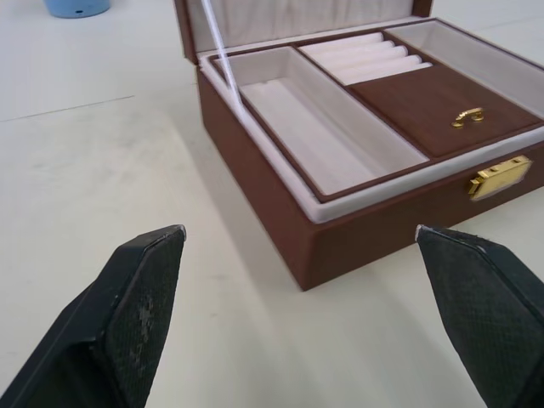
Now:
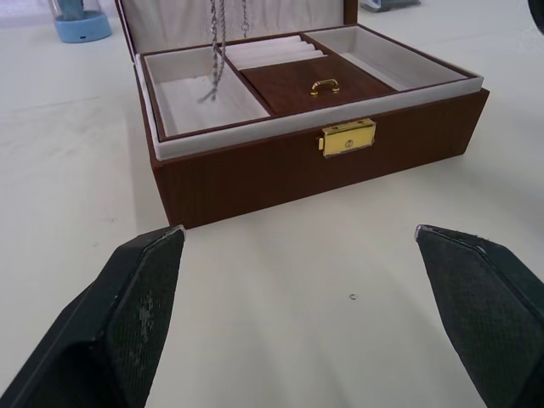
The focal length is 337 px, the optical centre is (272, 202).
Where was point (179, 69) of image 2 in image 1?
[246, 71]
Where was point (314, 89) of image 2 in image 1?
[458, 120]
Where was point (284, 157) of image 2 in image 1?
[433, 204]
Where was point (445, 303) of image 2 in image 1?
on the gripper
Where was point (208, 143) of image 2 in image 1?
[371, 199]
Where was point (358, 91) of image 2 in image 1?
[503, 120]
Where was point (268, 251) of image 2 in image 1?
[421, 314]
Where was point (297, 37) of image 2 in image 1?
[378, 35]
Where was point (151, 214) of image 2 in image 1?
[264, 267]
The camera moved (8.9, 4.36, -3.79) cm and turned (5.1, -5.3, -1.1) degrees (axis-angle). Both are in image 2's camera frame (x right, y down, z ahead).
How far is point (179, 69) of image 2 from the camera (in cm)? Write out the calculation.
Same point in image 1: (246, 71)
Lens distortion: small
With the camera's turn undone = (246, 71) rotated by (-5.1, 5.3, 1.1) degrees = (280, 105)
Disparity in x = 280 - 179 = 101 px
Pixels from centre = 280 - 272 = 8 px
Depth = (focal length * move right - pixels from centre * move ahead) / disparity = (337 * 8.9 - 8 * (-3.79)) / 101 = (2999.3 - (-30.32)) / 101 = 3029.62 / 101 = 30.0 cm
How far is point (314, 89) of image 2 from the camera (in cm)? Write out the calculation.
Same point in image 1: (458, 120)
Lens distortion: small
With the camera's turn undone = (458, 120) rotated by (-5.1, 5.3, 1.1) degrees = (499, 151)
Disparity in x = 499 - 314 = 185 px
Pixels from centre = 499 - 272 = 227 px
Depth = (focal length * move right - pixels from centre * move ahead) / disparity = (337 * 8.9 - 227 * (-3.79)) / 185 = (2999.3 - (-860.33)) / 185 = 3859.63 / 185 = 20.9 cm
